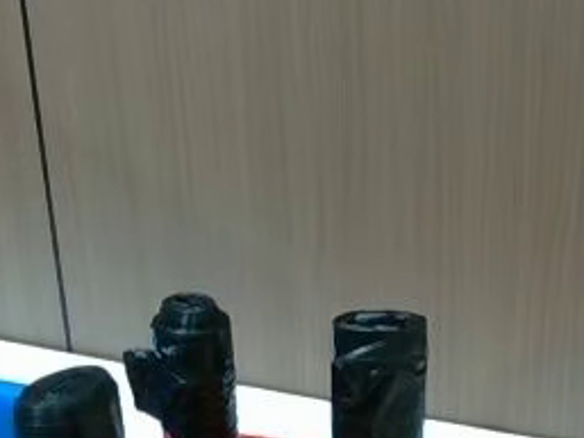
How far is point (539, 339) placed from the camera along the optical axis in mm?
595

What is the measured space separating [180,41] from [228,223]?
5.32 inches

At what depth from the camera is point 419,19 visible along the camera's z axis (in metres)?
0.563

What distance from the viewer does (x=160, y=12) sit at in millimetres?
647

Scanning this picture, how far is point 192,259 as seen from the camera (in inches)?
27.62

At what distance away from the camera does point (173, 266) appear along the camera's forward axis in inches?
28.01

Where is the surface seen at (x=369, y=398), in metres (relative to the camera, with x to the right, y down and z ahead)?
(0.036, 0.083, 0.415)

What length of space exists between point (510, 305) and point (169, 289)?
272 millimetres

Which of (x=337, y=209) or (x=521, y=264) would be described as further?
(x=337, y=209)

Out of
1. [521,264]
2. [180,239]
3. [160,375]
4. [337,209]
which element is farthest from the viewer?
[180,239]

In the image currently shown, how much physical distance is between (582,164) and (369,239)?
161mm

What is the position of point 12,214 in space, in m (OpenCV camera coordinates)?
(-0.221, -0.004, 0.765)

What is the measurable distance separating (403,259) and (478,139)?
0.104 m

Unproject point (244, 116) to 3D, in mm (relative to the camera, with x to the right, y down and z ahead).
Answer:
(-32, -72, 642)

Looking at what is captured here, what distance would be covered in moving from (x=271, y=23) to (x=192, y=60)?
6.9cm

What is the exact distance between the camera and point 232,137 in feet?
2.140

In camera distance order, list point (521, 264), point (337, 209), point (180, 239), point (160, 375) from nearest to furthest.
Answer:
point (160, 375) → point (521, 264) → point (337, 209) → point (180, 239)

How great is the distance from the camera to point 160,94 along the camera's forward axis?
2.191ft

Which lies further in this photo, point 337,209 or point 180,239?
point 180,239

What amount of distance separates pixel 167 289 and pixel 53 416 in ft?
1.155

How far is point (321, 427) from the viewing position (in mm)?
652

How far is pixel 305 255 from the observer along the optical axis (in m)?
0.656
